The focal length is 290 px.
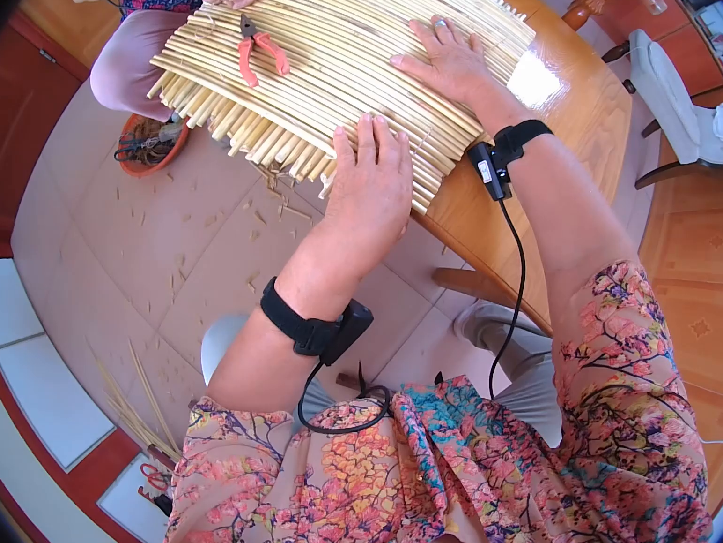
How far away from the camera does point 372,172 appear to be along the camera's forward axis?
24.1cm

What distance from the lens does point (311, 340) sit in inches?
9.34

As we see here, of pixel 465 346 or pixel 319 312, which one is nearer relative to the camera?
pixel 319 312

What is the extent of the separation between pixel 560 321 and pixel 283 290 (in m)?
0.233

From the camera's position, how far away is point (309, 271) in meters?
0.223

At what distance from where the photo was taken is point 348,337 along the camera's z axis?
28.8 cm

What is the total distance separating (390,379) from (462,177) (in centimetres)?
61.5

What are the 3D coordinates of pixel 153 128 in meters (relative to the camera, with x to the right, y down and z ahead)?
(-0.651, -0.438, 0.639)

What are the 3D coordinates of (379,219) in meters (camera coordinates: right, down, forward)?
(0.014, -0.042, 0.231)

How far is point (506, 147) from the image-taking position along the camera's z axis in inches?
9.30

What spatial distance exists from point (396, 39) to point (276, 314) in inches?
13.99

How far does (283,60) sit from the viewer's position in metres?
0.249

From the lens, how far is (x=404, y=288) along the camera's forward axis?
945mm

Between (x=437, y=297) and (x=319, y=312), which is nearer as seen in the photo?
(x=319, y=312)

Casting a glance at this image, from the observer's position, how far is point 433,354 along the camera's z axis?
2.546 feet

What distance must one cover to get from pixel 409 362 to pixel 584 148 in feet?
2.249

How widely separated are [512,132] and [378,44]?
200 millimetres

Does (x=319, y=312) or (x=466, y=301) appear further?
(x=466, y=301)

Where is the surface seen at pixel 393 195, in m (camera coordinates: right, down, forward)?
(0.027, -0.065, 0.240)

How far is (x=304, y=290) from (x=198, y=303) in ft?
2.133

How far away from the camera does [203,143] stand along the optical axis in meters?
0.691
